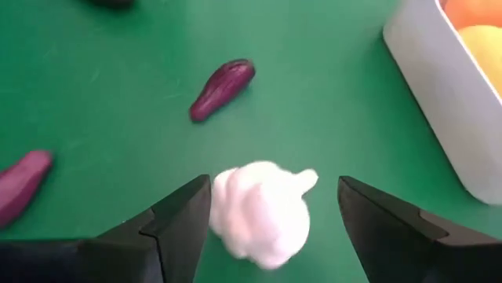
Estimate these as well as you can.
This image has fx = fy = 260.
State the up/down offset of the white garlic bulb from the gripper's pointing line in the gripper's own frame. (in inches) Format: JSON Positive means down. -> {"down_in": 0.6}
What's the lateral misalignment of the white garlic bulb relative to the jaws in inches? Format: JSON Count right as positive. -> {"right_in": -0.2}
